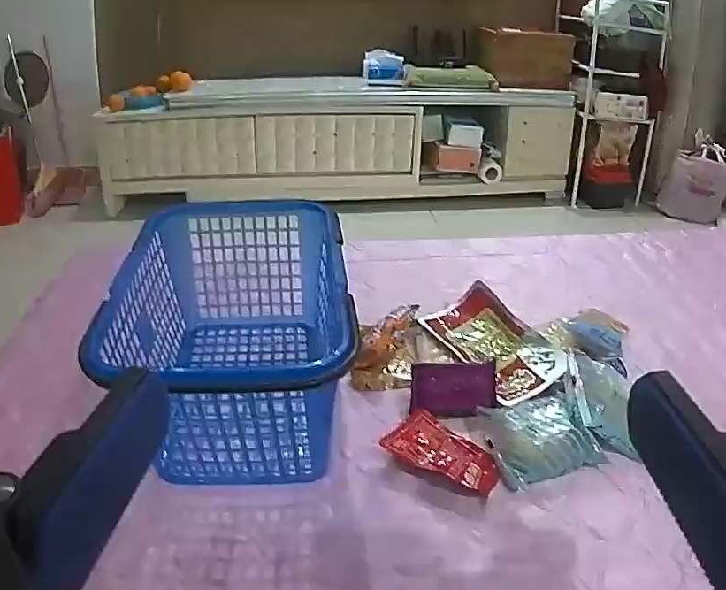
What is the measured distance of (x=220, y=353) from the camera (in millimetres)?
502

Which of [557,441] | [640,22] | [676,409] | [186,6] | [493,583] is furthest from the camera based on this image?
[186,6]

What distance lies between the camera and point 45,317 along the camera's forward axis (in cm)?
53.3

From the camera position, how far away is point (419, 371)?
44.6 cm

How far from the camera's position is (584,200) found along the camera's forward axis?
1.88 meters

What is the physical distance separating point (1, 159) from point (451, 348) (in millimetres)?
1805

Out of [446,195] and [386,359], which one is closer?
[386,359]

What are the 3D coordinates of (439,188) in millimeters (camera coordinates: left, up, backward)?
(-264, 362, -1825)

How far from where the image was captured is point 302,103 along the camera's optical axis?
5.338ft

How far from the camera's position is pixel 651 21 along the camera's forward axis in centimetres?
152.5

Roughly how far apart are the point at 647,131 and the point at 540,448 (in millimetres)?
1794

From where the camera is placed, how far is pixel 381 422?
43.1cm

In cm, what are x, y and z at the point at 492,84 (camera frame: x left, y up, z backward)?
(-43.0, 69.5, -167.5)

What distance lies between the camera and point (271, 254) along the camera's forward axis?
1.698ft

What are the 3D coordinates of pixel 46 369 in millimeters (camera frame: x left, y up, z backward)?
(306, -82, -460)

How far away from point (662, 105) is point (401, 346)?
172.2cm

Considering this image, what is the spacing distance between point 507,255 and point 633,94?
1412 millimetres

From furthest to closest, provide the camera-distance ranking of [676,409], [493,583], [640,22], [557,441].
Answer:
[640,22], [557,441], [493,583], [676,409]

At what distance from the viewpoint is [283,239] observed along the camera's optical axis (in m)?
0.51

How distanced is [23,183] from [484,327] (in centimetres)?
192.3

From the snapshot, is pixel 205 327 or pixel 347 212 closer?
pixel 205 327

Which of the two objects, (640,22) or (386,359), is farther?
(640,22)

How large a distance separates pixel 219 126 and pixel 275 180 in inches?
10.11
